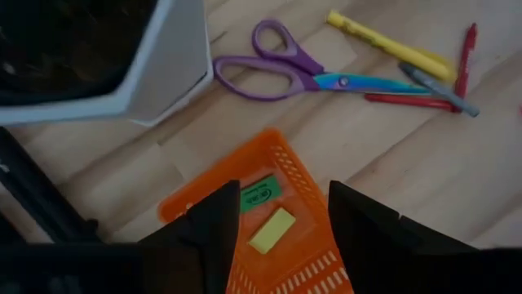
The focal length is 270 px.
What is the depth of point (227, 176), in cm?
25.1
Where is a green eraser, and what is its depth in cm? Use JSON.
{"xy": [260, 194], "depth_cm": 25.2}
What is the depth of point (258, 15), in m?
0.245
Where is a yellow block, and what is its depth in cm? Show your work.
Pixel: (273, 230)
Edge pixels: (255, 249), (288, 213)
Apparent size = √((288 − 255)² + (249 − 213)²) = 49 px
Physical size ≈ 4.8 cm
Depth = focal length × physical size ÷ apparent size = 270 × 4.8 ÷ 49 = 26.4 cm
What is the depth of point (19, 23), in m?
0.118
